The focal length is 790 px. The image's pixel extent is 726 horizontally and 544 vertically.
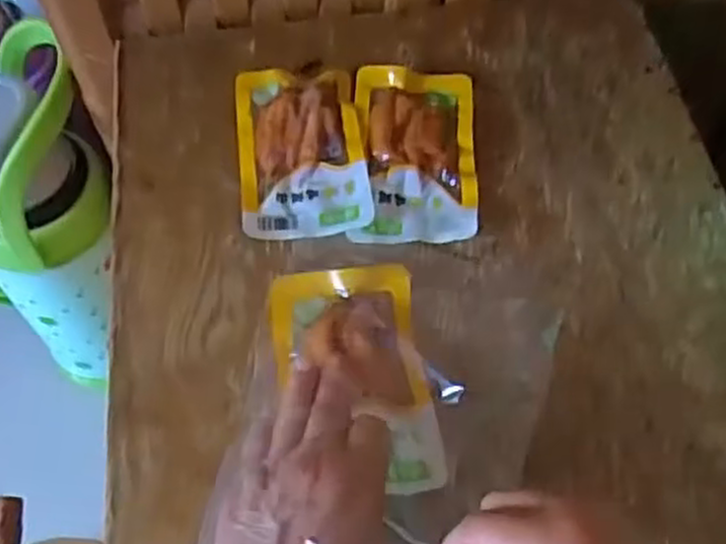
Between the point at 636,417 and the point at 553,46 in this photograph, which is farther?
the point at 553,46

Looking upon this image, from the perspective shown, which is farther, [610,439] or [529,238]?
[529,238]

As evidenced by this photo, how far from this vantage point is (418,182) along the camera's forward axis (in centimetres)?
51.6

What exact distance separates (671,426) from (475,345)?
11.7 centimetres

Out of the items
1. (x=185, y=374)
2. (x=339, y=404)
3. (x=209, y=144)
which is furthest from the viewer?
(x=209, y=144)

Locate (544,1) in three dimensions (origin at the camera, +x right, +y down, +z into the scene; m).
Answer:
(0.141, -0.209, 0.619)

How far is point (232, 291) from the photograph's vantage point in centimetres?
48.2

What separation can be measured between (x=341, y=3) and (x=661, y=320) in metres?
0.34

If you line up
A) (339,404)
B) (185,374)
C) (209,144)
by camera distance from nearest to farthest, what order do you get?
(339,404) < (185,374) < (209,144)

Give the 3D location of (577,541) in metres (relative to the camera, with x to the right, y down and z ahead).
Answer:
(0.078, 0.098, 0.279)

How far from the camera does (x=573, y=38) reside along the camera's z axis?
1.948 feet

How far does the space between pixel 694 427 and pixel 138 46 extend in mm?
460

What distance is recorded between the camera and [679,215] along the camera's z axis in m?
0.50

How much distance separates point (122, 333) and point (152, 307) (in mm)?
23

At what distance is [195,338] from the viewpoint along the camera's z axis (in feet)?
1.53

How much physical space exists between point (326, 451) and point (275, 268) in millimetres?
157

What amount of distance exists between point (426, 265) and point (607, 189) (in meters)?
0.13

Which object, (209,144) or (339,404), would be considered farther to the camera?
(209,144)

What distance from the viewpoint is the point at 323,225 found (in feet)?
1.64

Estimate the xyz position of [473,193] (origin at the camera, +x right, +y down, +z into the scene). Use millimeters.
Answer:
(72, -50, 510)

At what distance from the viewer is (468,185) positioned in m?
0.51

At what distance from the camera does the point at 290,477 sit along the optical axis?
0.35 m

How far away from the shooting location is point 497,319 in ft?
1.51
